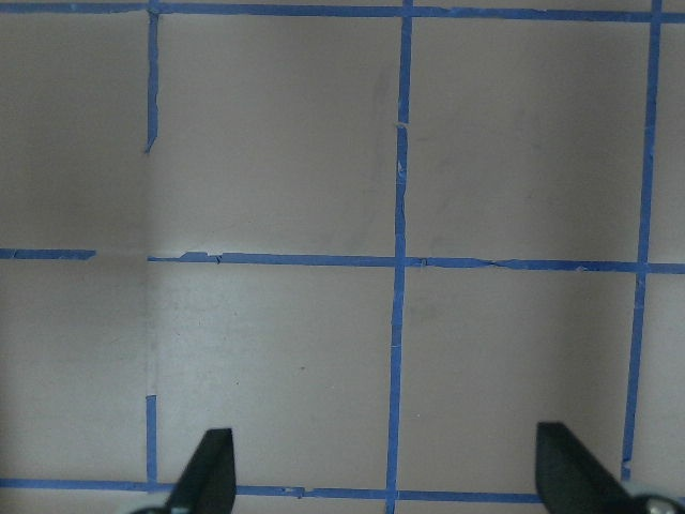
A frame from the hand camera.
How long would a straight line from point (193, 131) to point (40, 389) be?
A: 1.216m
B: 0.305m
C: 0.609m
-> B
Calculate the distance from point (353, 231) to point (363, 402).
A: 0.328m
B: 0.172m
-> B
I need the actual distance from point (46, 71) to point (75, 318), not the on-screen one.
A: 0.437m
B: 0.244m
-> B
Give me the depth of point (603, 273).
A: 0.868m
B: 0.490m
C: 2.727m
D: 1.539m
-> B
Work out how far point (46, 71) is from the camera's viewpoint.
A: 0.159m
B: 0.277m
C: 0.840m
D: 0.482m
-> D
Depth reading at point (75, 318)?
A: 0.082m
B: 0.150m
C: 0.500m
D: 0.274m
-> C
